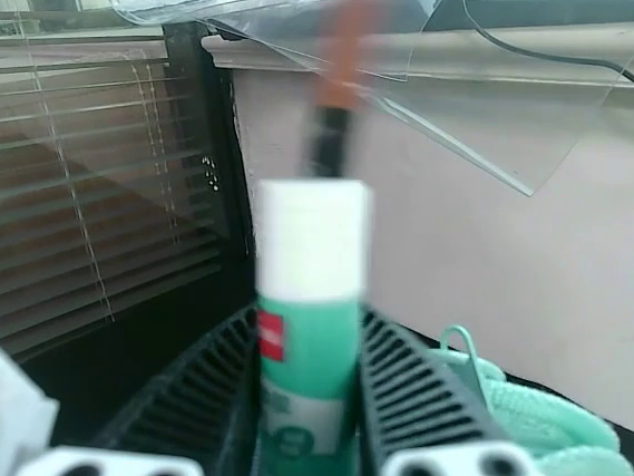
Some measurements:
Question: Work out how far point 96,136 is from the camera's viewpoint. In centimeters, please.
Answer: 66.6 cm

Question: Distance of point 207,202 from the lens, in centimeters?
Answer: 79.9 cm

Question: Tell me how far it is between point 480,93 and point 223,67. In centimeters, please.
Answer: 41.0 cm

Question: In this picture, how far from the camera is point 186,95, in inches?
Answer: 29.3 in

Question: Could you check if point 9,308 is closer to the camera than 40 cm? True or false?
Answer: False

